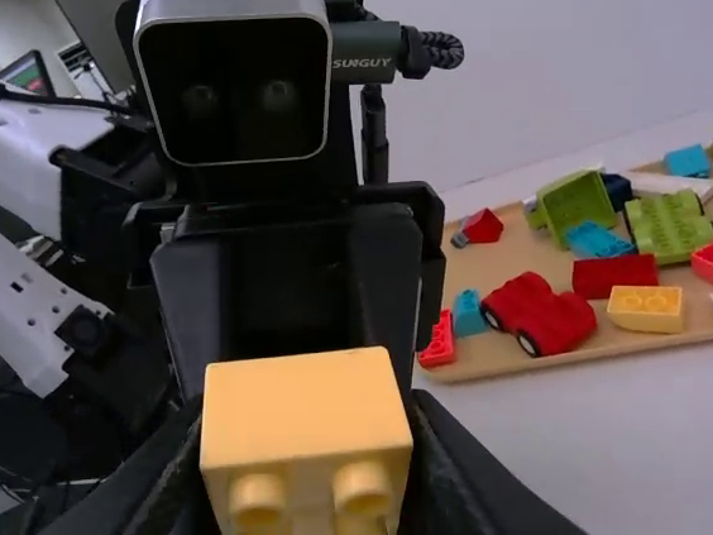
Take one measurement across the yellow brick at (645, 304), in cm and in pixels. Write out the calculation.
Actual size: about 3.7 cm
Opposite edges: (645, 286), (645, 332)
Size in the image = 332 - 286 = 46 px
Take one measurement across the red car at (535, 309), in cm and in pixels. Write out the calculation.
Actual size: about 8.9 cm
Opposite edges: (503, 284), (579, 344)
Size in the image = sqrt((579 - 503)^2 + (344 - 284)^2) = 97 px
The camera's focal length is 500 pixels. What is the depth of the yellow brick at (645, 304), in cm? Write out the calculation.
Depth = focal length * actual size / size in the image = 500 * 3.7 / 46 = 40.2 cm
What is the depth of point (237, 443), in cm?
7.5
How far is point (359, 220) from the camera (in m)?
0.140
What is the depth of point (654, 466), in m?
0.314
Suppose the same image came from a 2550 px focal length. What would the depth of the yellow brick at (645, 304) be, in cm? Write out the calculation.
Depth = focal length * actual size / size in the image = 2550 * 3.7 / 46 = 205.1 cm
